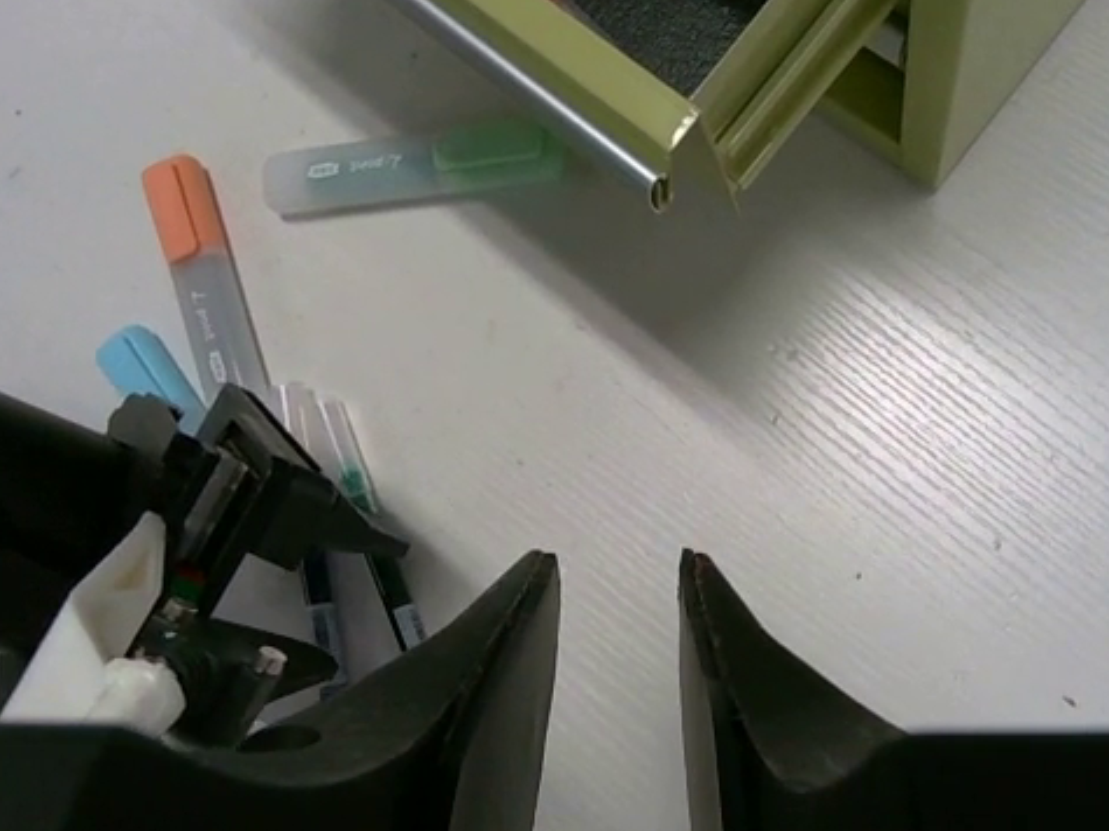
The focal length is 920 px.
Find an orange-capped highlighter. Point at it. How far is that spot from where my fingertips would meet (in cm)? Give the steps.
Where the fingertips would meet: at (617, 575), depth ≈ 14.9 cm
Orange-capped highlighter: at (176, 185), depth ≈ 35.3 cm
Forward = object depth − fingertip depth = 35.3 − 14.9 = 20.4 cm
Right of the fingertips ≈ -18.1 cm
Down from the fingertips ≈ -12.9 cm
Total distance = √(forward² + right² + down²) = √(20.4² + (-18.1)² + (-12.9)²) = 30.2 cm
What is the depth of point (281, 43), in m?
0.366
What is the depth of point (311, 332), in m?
0.350
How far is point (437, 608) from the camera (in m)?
0.329
